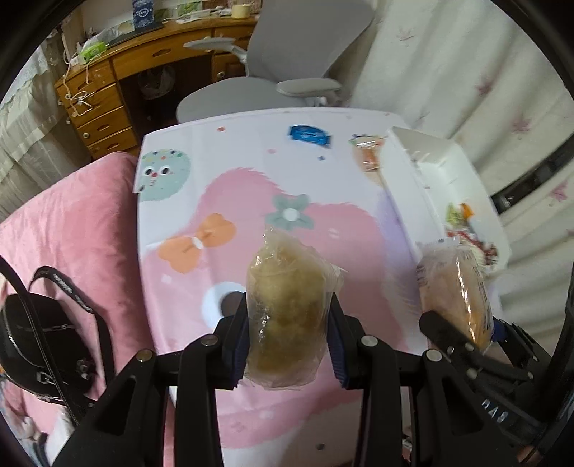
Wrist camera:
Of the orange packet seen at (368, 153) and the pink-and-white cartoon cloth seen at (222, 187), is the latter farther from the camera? Nope
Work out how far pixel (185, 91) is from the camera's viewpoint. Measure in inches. It's about 44.9 inches away.
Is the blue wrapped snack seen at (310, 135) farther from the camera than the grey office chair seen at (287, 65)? Nope
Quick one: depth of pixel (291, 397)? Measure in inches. Maybe 9.1 inches.
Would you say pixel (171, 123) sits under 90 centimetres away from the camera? Nope
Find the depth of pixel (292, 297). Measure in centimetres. 10.3 centimetres from the camera.
